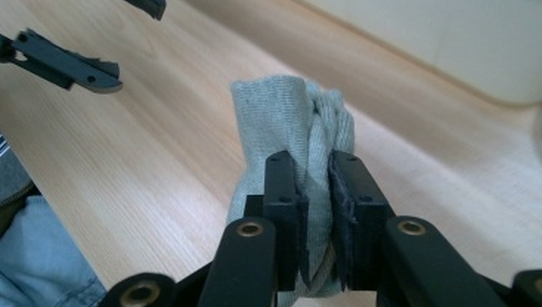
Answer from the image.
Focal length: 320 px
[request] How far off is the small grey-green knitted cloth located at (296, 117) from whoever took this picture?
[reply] Roughly 9.9 centimeters.
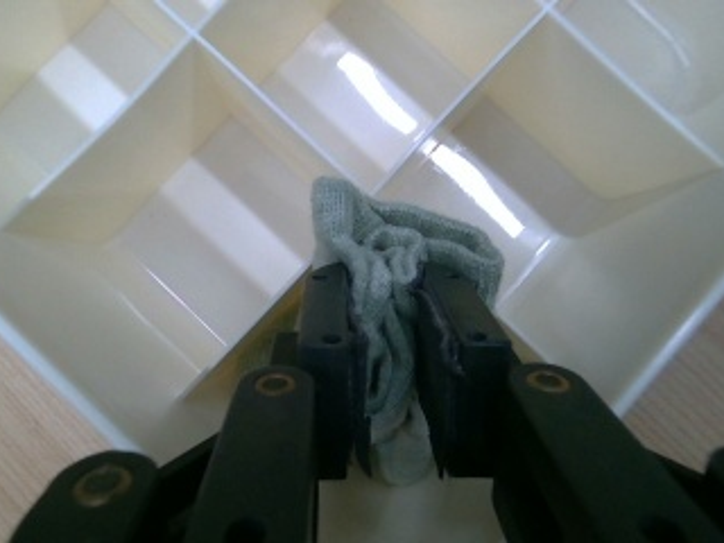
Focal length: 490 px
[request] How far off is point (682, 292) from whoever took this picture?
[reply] Roughly 9.7 centimeters.
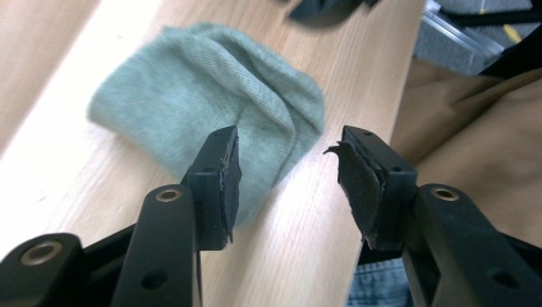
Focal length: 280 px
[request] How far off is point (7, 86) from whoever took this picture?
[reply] Roughly 12.3 centimeters.
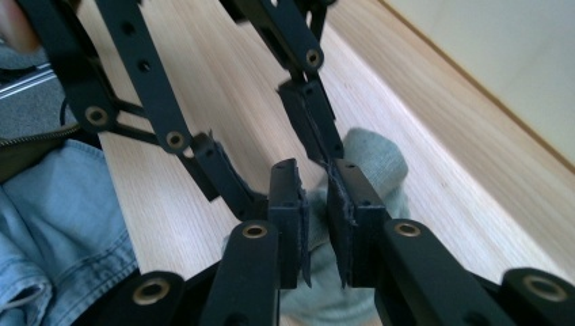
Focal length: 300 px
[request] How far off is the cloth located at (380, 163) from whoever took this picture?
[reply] Roughly 10.3 centimeters.
